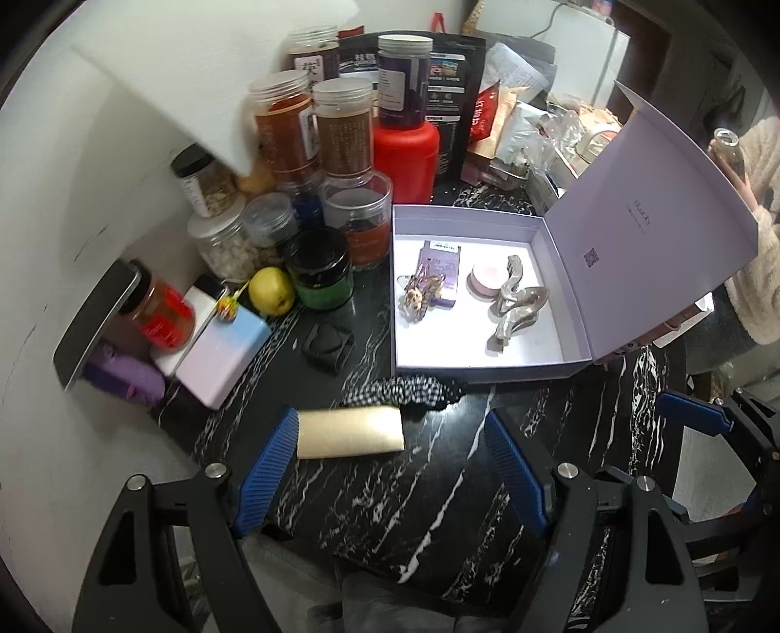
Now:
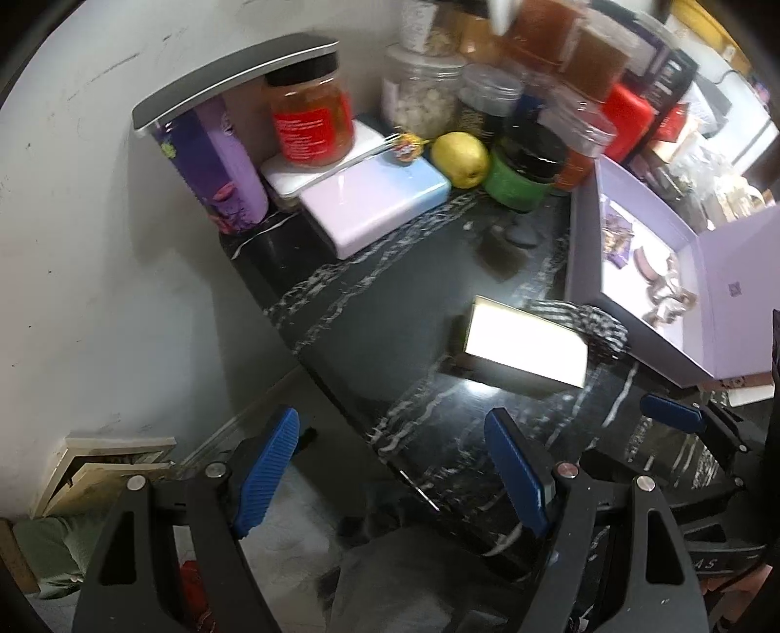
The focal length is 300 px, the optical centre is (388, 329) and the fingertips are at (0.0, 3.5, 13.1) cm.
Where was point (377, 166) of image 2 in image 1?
[214, 330]
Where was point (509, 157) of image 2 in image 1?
[298, 279]
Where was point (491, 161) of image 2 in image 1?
[292, 284]
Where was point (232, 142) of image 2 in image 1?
[118, 362]
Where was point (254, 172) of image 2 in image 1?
[143, 365]
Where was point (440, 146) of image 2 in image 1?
[252, 289]
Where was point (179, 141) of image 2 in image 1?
[90, 377]
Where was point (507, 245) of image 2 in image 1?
[319, 355]
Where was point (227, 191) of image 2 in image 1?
[131, 391]
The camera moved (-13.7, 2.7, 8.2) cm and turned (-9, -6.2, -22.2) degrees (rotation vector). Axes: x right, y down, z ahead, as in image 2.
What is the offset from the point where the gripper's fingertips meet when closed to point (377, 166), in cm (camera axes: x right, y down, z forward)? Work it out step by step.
In image 1: (214, 330)
Lens distortion: too large to triangulate
Estimated depth ≈ 23.9 cm
Right of the camera ≈ -1.0 cm
Down from the camera ≈ -14.6 cm
Offset = (right, down, depth) - fingertips = (-1.0, -14.6, 23.9) - (0.0, 3.5, 13.1) = (-1.0, -18.1, 10.8) cm
Would the fingertips close on that exact spot? no
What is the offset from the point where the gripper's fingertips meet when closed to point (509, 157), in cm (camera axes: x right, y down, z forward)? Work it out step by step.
In image 1: (298, 279)
Lens distortion: too large to triangulate
Estimated depth ≈ 21.9 cm
Right of the camera ≈ 10.8 cm
Down from the camera ≈ -15.4 cm
Offset = (right, down, depth) - fingertips = (10.8, -15.4, 21.9) - (0.0, 3.5, 13.1) = (10.8, -18.9, 8.8) cm
Would the fingertips close on that exact spot? no
